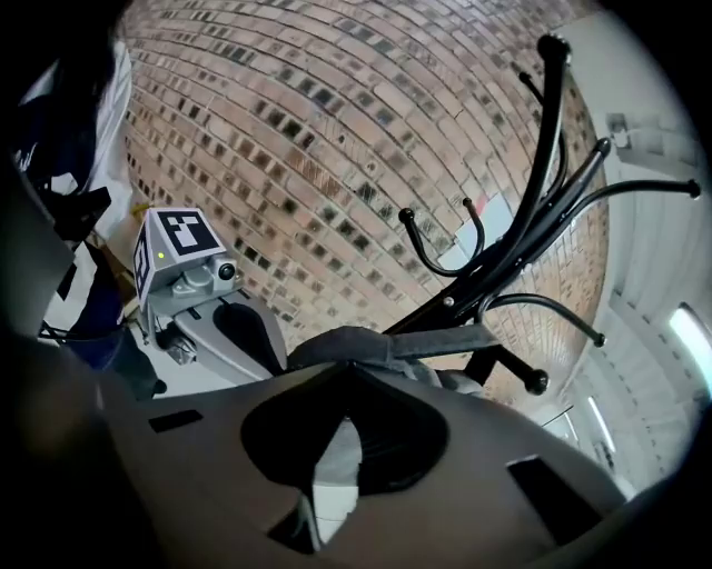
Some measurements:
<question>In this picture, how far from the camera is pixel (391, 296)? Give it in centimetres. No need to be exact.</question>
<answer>Seen from the camera, pixel (391, 296) lies at a depth of 62 centimetres.</answer>
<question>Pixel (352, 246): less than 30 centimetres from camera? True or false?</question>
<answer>False</answer>
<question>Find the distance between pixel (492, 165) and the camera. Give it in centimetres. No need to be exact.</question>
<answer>Pixel (492, 165) is at a depth of 35 centimetres.</answer>
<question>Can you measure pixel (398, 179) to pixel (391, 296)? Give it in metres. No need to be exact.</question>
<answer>The distance of pixel (398, 179) from pixel (391, 296) is about 0.40 metres.</answer>
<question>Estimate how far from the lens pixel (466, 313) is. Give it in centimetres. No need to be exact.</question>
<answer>Relative to the camera, pixel (466, 313) sits at a depth of 18 centimetres.</answer>
